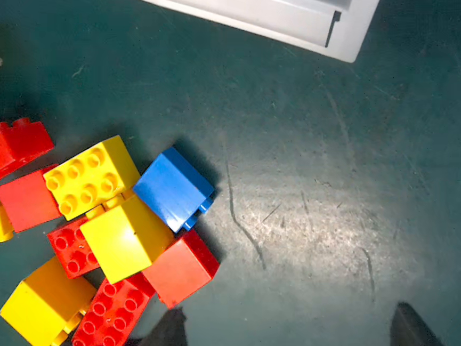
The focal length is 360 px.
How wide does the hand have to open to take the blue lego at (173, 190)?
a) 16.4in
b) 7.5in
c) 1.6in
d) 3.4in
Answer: c) 1.6in
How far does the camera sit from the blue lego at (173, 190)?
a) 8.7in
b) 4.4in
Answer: a) 8.7in
